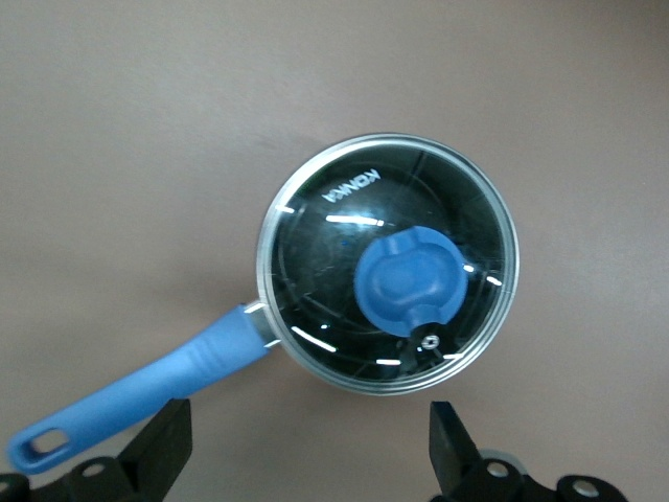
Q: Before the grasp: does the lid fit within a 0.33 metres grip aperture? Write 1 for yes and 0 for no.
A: 1
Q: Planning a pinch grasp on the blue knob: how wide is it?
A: 0.060 metres.
